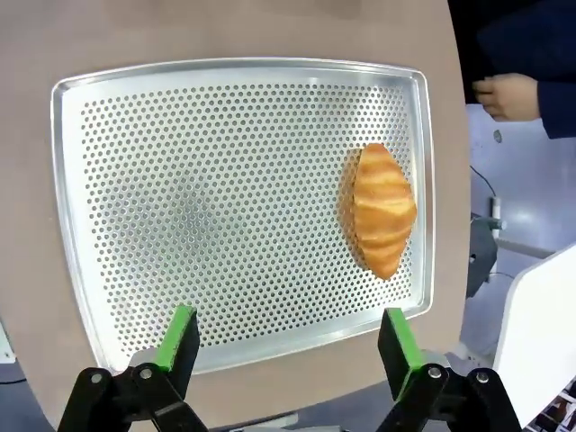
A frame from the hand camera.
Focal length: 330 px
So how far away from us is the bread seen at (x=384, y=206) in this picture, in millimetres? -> 307 millimetres.
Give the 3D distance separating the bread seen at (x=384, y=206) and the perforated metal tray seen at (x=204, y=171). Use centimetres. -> 17.5 centimetres.
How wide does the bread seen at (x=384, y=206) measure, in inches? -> 2.6 inches.
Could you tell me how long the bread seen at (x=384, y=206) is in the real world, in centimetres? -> 14.0 centimetres.
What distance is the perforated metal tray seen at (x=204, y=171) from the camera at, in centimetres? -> 29.4 centimetres.
